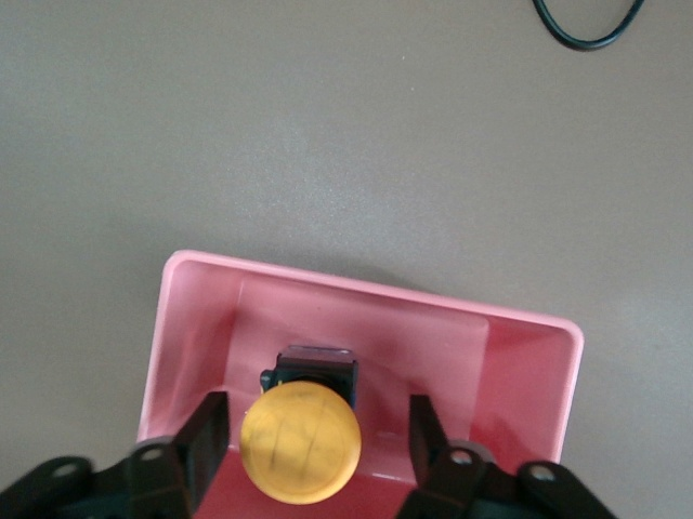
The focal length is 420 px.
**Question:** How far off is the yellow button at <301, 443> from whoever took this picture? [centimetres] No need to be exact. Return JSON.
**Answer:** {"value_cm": 13}

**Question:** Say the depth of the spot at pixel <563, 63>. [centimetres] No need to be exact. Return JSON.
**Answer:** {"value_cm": 21}

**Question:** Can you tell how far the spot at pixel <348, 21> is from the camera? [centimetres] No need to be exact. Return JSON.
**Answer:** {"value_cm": 21}

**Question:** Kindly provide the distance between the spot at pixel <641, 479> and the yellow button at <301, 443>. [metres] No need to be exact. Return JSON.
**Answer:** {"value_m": 0.19}

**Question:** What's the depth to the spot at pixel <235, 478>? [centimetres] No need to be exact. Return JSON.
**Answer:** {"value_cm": 19}

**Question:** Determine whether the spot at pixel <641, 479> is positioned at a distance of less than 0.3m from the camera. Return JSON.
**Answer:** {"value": true}

